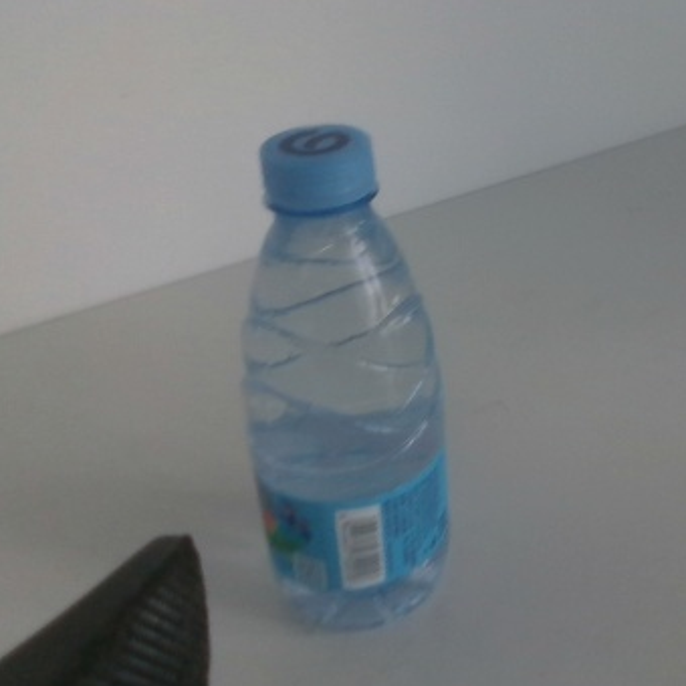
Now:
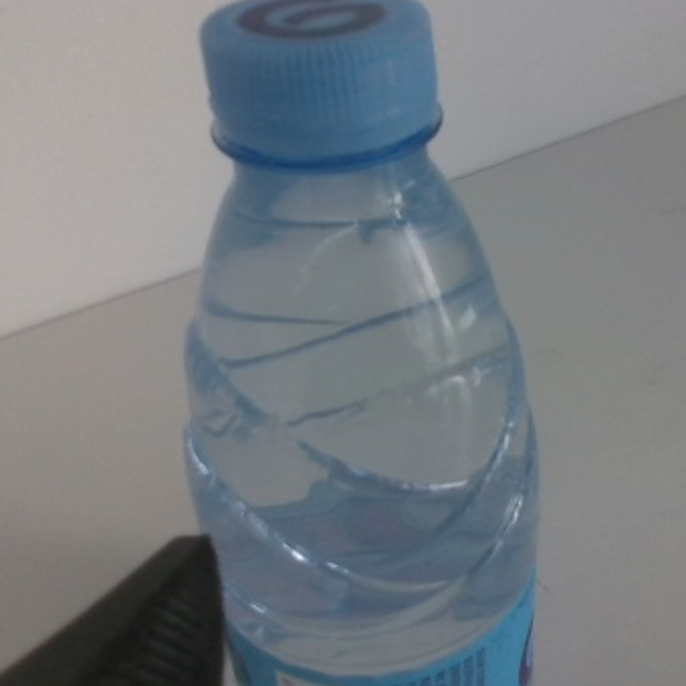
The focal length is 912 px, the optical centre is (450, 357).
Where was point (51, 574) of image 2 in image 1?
[211, 406]
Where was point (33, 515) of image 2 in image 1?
[197, 379]
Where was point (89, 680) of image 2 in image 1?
on the gripper
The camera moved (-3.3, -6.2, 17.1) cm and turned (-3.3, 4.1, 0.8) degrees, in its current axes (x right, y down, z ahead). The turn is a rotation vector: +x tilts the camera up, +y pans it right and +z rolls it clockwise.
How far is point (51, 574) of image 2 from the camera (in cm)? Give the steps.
In image 1: (211, 406)
Lens distortion: small
With the camera's turn undone = (211, 406) rotated by (3.3, -4.1, -0.8) degrees = (141, 358)
Parallax in y = 358 - 574 = -216 px
Pixels from centre = 358 - 357 = 1 px
Depth = (focal length · move down - pixels from centre · move ahead) / parallax = (912 · (-6.2) - 1 · 17.1) / (-216) = (-5654.4 - 17.1) / (-216) = -5671.5 / (-216) = 26.3 cm
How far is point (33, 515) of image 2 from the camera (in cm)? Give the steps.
In image 1: (197, 379)
Lens distortion: small
With the camera's turn undone = (197, 379) rotated by (3.3, -4.1, -0.8) degrees = (125, 330)
Parallax in y = 330 - 515 = -185 px
Pixels from centre = 330 - 357 = -27 px
Depth = (focal length · move down - pixels from centre · move ahead) / parallax = (912 · (-6.2) - (-27) · 17.1) / (-185) = (-5654.4 - (-461.7)) / (-185) = -5192.7 / (-185) = 28.1 cm
